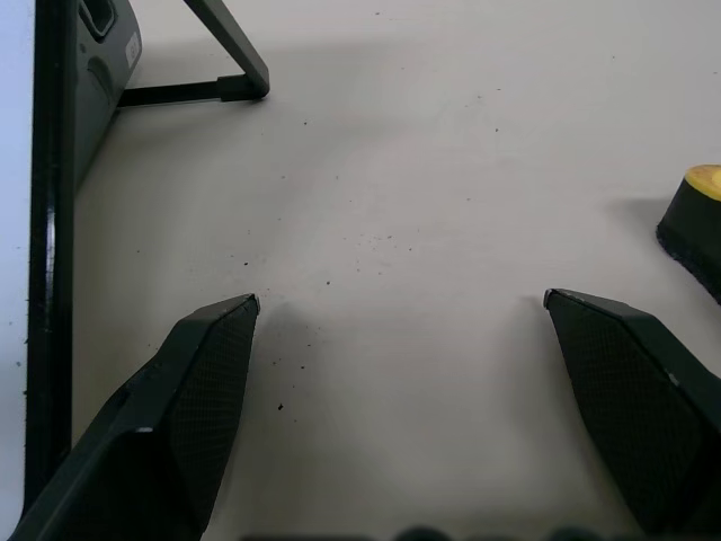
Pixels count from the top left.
shallower of the spot at (x=599, y=392) and the spot at (x=489, y=348): the spot at (x=599, y=392)
shallower of the spot at (x=395, y=148) and the spot at (x=171, y=516): the spot at (x=171, y=516)
shallower of the spot at (x=175, y=334) and the spot at (x=278, y=399): the spot at (x=175, y=334)
the spot at (x=71, y=362) distance from viewpoint: 7.6 cm
Euclidean the spot at (x=171, y=516)–the spot at (x=71, y=362): 3.2 cm
